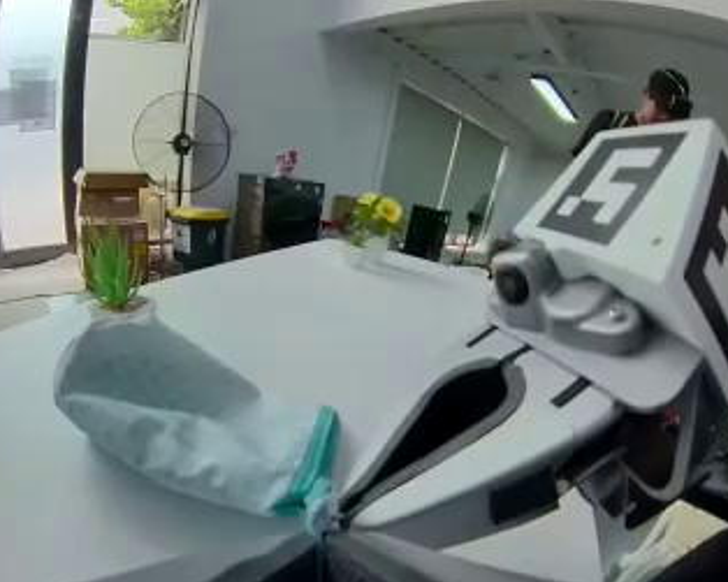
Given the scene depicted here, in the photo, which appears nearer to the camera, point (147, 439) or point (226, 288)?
point (147, 439)

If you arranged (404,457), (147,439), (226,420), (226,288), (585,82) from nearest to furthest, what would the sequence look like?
(404,457) → (147,439) → (226,420) → (226,288) → (585,82)

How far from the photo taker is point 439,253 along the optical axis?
4.333m

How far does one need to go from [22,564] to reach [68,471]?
0.068 metres

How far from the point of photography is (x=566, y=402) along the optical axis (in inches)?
4.15

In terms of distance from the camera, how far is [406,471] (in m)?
0.117

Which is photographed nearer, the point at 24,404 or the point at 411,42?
the point at 24,404

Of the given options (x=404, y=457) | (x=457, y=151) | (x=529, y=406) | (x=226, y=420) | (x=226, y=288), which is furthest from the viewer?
(x=457, y=151)

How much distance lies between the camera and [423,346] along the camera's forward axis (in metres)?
0.448

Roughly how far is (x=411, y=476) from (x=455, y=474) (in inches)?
0.69

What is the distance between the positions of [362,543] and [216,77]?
3.325m

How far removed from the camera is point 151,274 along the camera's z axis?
2.397 meters

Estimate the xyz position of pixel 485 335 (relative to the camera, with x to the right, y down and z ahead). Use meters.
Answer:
(0.060, 0.020, 0.167)

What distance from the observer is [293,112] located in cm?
315.9

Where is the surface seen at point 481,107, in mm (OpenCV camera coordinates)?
(1756, -2747, 5034)

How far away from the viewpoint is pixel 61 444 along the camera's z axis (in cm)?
16.9

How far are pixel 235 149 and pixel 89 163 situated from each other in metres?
1.230

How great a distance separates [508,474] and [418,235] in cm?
445.1

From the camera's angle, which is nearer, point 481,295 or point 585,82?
point 481,295

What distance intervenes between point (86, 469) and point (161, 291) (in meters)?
0.329

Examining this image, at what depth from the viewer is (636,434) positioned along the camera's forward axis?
4.28 inches

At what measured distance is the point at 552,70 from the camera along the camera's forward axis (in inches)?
130.63

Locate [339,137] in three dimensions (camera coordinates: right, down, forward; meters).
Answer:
(-0.226, -1.607, 3.607)
